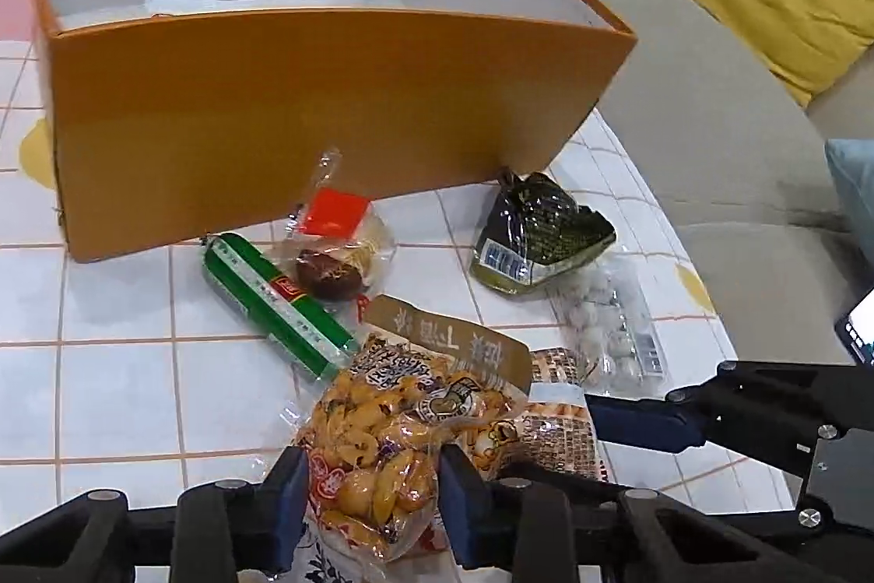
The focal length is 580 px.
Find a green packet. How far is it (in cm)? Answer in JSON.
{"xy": [537, 236], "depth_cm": 29.2}
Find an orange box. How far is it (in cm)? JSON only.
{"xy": [239, 18], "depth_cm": 16.1}
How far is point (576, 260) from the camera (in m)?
0.289
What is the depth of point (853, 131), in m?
0.696
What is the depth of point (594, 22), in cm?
29.0
